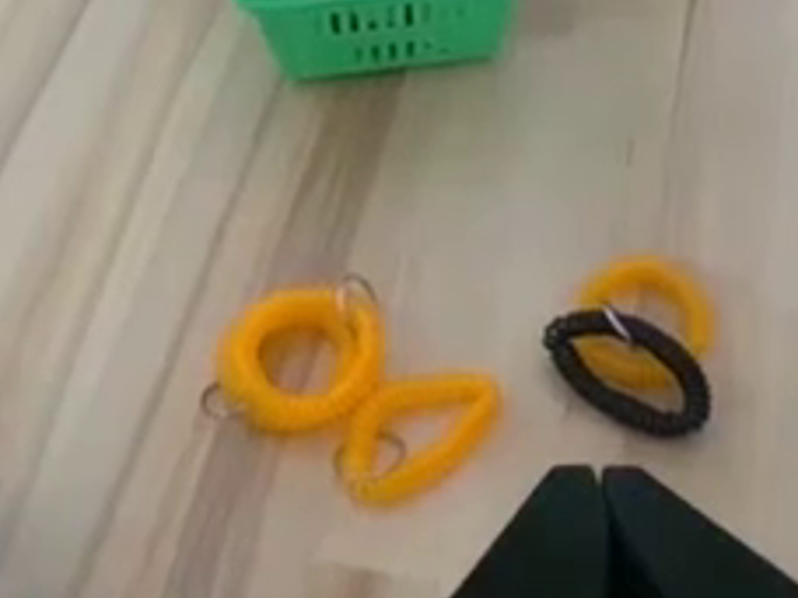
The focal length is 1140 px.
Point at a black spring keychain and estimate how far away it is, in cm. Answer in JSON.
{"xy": [642, 417], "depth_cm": 38.9}
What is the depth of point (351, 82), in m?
0.47
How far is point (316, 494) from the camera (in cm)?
38.3
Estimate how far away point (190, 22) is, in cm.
48.9
